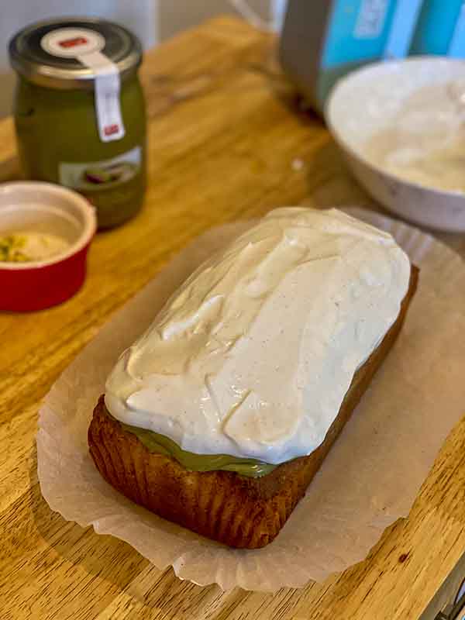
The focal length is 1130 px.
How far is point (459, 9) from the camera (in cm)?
73.1
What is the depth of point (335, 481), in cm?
54.0
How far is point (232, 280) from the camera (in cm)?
53.7
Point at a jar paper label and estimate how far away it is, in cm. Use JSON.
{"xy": [101, 71], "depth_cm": 60.5}
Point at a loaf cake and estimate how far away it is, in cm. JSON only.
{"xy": [251, 373], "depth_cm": 50.1}
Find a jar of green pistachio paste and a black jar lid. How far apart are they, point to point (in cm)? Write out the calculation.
Jar of green pistachio paste: at (82, 111), depth ≈ 62.0 cm
Black jar lid: at (65, 47), depth ≈ 61.8 cm
Difference across the image ≈ 3.6 cm
Depth difference = 62.0 - 61.8 = 0.2 cm
Distance = √(difference across the image² + depth difference²) = √(3.6² + 0.2²) = 3.6 cm
